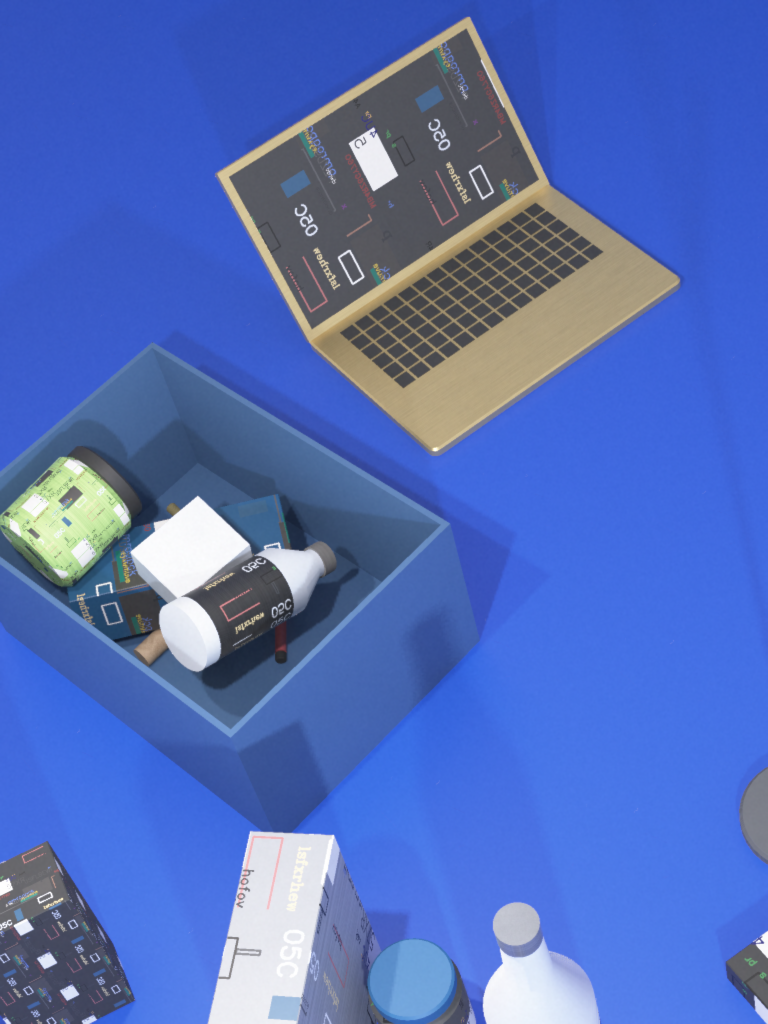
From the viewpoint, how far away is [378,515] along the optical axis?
169.4 centimetres

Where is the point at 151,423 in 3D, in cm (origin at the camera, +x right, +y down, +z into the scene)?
(-22.3, -8.5, 185.8)

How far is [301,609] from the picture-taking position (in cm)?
168.2

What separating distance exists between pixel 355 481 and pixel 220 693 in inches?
9.39

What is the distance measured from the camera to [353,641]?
1584 mm

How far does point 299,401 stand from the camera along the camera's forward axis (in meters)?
1.969

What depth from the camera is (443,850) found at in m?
1.612

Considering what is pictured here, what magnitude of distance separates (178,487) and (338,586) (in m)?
0.220

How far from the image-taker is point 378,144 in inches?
78.64

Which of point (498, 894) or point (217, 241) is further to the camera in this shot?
point (217, 241)

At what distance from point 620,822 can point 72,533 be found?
531mm

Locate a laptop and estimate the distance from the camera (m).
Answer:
(435, 244), 2.043 m

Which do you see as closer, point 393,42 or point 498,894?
point 498,894

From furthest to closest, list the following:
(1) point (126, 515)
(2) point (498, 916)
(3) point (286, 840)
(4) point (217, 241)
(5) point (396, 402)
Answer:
(4) point (217, 241)
(5) point (396, 402)
(1) point (126, 515)
(3) point (286, 840)
(2) point (498, 916)

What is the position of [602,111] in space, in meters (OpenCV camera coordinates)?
(0.244, -0.448, 2.164)

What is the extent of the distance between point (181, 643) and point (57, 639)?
144mm

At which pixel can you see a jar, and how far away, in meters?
[417, 986], 1.432 meters

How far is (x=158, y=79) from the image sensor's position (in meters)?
2.354

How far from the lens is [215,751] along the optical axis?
158.1 cm
